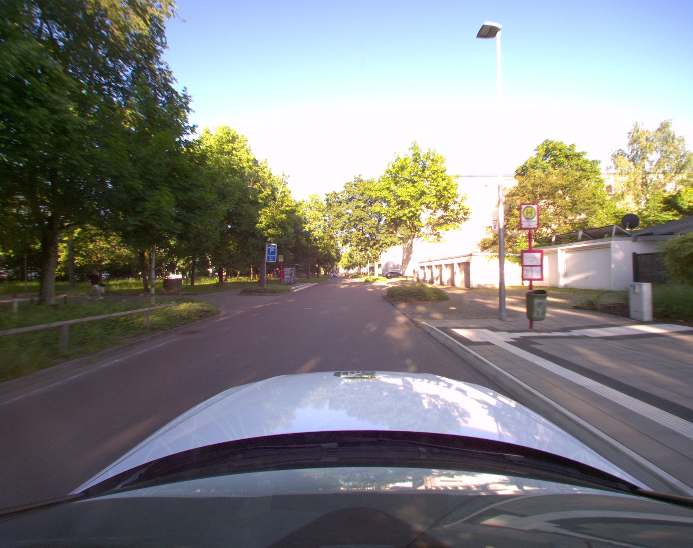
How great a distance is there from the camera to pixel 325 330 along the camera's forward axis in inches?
296

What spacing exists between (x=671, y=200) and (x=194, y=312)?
101ft

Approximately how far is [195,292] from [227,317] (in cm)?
1156

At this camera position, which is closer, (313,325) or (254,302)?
(313,325)

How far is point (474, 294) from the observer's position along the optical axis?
594 inches

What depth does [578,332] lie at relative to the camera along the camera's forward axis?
6119 mm

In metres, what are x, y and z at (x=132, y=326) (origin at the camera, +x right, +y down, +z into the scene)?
(-5.88, 1.42, 6.96)

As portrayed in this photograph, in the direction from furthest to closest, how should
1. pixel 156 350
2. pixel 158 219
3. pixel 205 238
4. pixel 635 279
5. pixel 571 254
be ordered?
pixel 571 254
pixel 635 279
pixel 205 238
pixel 158 219
pixel 156 350

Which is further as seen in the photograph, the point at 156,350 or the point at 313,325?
the point at 313,325

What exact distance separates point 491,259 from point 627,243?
266 inches

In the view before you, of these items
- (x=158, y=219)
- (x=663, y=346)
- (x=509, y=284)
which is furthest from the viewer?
(x=509, y=284)

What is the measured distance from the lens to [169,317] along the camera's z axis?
7.93m

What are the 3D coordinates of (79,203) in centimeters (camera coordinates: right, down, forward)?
(-1014, -253, 965)

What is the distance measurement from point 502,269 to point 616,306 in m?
3.96

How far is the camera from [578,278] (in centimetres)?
1417

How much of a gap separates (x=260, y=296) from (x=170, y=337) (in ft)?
36.7

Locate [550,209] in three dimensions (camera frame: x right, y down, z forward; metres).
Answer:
(19.89, -6.20, 25.94)

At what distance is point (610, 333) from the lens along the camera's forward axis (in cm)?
581

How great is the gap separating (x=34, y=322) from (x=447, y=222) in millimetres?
16565

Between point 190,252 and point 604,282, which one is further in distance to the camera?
point 190,252

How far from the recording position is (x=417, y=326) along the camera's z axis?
7845mm

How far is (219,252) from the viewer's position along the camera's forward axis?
20.5 metres

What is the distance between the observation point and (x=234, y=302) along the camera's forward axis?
15.0m
